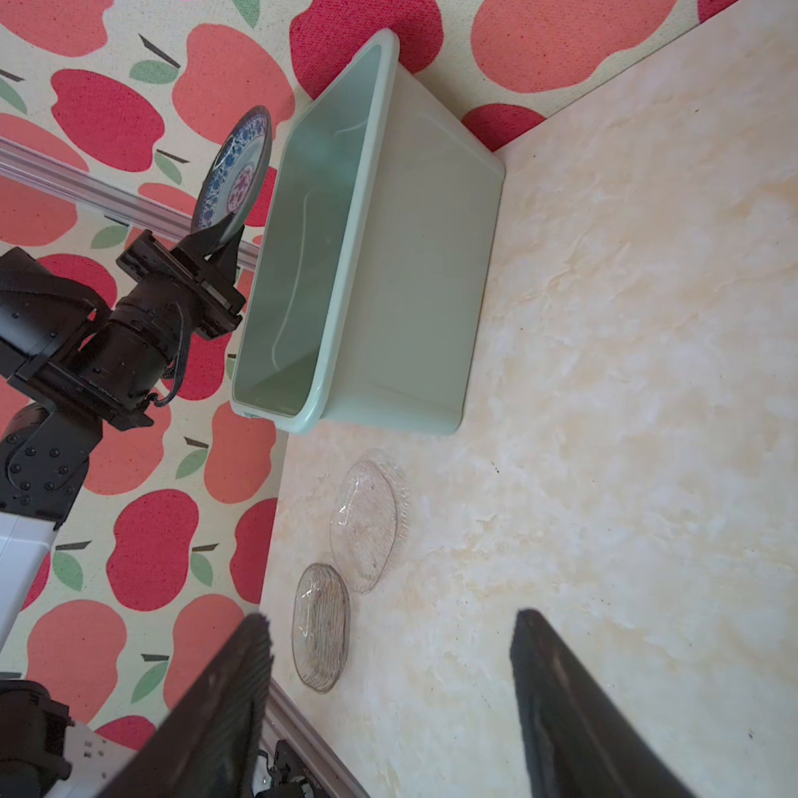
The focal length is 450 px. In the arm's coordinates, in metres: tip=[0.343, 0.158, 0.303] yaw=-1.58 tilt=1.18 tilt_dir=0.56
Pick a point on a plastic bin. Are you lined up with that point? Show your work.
Plastic bin: pixel (362, 314)
Spot straight below the gripper: (784, 608)
Offset right in the picture ≈ -0.192 m
Offset up in the picture ≈ 0.219 m
Picture right, in the arm's axes = (cos(yaw), sin(yaw)) = (cos(-1.58), sin(-1.58)) = (-0.009, -1.000)
Picture up, in the arm's axes = (-sin(yaw), cos(yaw)) = (1.000, -0.009)
Move = offset right × picture right + offset up × picture up = -0.192 × (-0.009, -1.000) + 0.219 × (1.000, -0.009) = (0.221, 0.190) m
New position = tip + move = (0.343, 0.158) + (0.221, 0.190) = (0.564, 0.348) m
Length of the move = √(0.221² + 0.190²) = 0.291 m
Lined up (within 0.02 m)? 0.291 ≥ 0.02, so no
